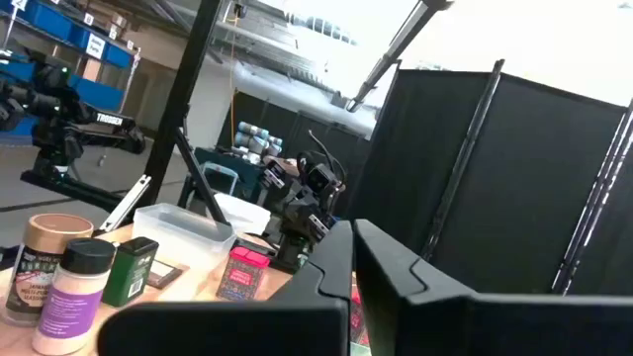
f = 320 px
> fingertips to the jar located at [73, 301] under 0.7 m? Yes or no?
yes
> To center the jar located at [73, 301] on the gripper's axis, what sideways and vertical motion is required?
0.257 m left, 0.171 m down
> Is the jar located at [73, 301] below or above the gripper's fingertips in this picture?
below
